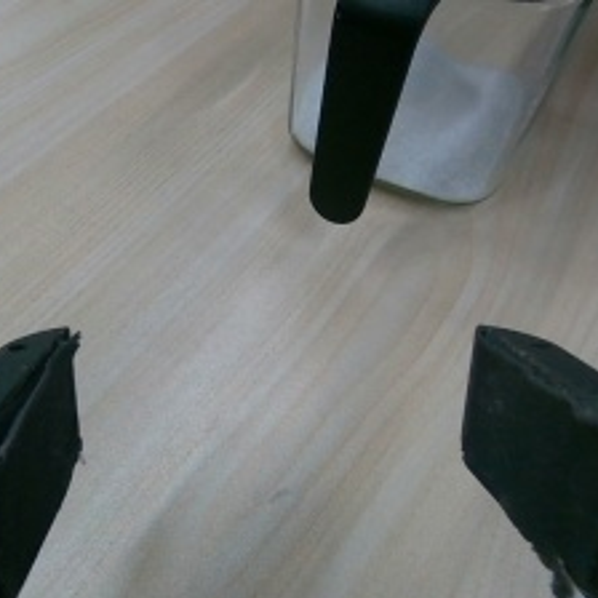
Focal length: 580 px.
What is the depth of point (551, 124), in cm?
20.8
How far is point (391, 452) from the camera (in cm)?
14.3
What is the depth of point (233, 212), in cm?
18.8
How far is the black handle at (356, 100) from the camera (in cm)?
13.7
